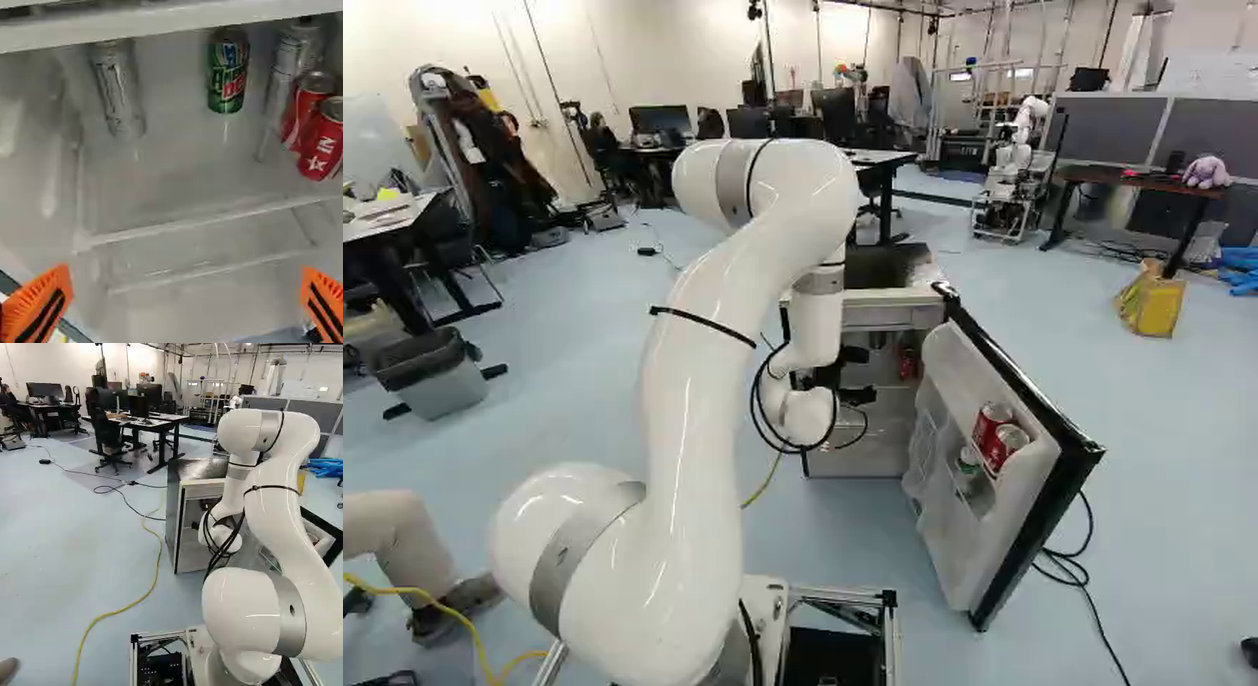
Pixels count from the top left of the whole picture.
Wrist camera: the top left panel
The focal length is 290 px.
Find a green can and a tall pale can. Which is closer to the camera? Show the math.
Green can: pixel (228, 69), depth ≈ 44.9 cm
Tall pale can: pixel (293, 58), depth ≈ 39.7 cm
Depths: 39.7 < 44.9
Closer: tall pale can
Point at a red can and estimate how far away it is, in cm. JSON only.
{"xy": [305, 108], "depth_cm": 39.4}
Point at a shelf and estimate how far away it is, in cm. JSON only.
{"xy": [163, 170], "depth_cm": 62.2}
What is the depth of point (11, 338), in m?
0.119
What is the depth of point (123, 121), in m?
0.445
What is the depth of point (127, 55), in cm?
38.5
